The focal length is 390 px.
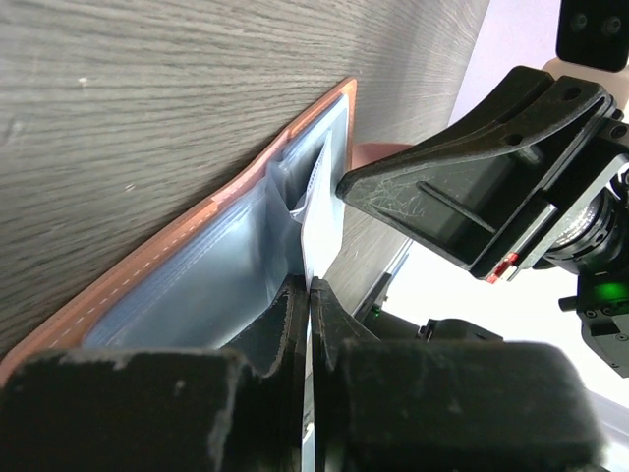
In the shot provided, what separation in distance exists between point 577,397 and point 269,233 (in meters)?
0.118

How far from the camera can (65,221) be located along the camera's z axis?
0.235 feet

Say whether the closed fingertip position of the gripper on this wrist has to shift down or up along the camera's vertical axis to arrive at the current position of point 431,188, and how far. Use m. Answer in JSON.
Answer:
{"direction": "up", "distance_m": 0.041}

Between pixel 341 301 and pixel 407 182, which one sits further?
pixel 341 301

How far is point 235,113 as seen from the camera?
4.19 inches

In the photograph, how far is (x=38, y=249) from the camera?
69 millimetres

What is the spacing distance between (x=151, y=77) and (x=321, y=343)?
65 millimetres

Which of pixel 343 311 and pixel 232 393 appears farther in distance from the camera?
pixel 343 311

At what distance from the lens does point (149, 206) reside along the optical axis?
90 millimetres

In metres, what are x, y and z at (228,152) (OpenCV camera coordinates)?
(-0.025, -0.024, 0.110)

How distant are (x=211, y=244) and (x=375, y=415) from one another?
0.091 meters

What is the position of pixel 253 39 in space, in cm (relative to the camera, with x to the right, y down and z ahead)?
(-1.7, -5.3, 10.2)

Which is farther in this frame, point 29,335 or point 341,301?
point 341,301

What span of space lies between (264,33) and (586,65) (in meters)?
0.187

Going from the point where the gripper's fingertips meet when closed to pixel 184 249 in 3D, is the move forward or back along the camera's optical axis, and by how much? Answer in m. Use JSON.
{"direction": "back", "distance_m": 0.046}

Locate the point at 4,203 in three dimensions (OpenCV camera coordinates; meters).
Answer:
(-0.050, -0.006, 0.061)

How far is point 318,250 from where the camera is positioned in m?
0.158

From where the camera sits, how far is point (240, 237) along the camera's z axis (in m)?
0.126

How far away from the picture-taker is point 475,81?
22.36 inches

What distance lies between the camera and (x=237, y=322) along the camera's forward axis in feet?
0.461

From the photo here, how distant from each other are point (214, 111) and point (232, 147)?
1.4 cm

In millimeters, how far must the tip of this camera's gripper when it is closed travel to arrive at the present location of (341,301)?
185

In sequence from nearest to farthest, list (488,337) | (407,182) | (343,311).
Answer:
1. (343,311)
2. (407,182)
3. (488,337)

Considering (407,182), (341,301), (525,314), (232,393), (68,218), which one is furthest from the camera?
(525,314)

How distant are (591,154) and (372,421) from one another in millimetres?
198

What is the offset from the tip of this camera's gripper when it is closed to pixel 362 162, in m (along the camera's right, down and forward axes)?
(0.027, -0.057, 0.048)

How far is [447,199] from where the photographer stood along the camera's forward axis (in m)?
0.182
